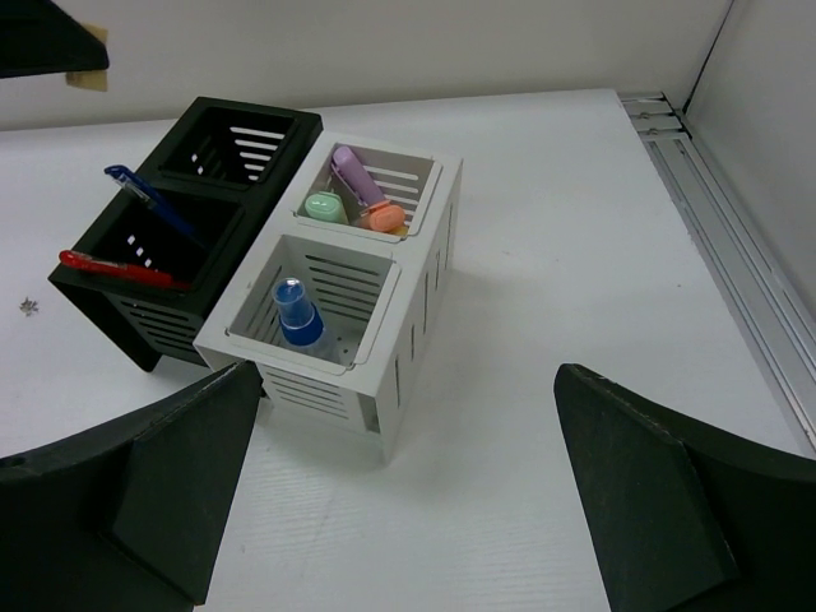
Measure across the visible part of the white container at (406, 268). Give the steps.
Actual size: about 19.7 cm
Edges: (288, 410), (377, 143)
Size in pixels = sqrt((377 - 288)^2 + (410 - 143)^2) = 281 px
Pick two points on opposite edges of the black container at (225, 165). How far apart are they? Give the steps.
Actual size: about 21.4 cm
Edges: (111, 338), (298, 111)
Size in pixels = sqrt((298 - 111)^2 + (338 - 111)^2) = 294 px
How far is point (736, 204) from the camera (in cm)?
51.1
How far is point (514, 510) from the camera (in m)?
0.336
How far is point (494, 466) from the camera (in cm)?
35.3
